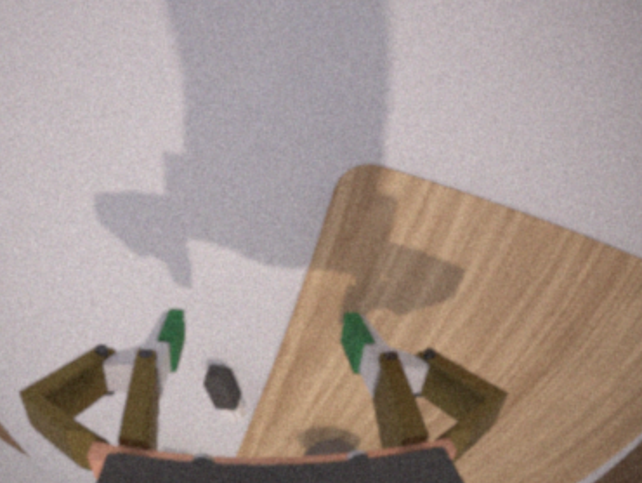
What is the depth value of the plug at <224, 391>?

18.4 centimetres

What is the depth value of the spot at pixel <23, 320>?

20.9 centimetres

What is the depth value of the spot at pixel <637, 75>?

9.8 centimetres

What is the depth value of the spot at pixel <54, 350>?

22.0 centimetres

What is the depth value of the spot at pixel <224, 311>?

17.1 centimetres

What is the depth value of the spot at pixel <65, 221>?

15.5 centimetres

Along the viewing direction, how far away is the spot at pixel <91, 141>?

13.1 centimetres

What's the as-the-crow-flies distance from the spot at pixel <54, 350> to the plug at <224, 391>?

14.8 centimetres

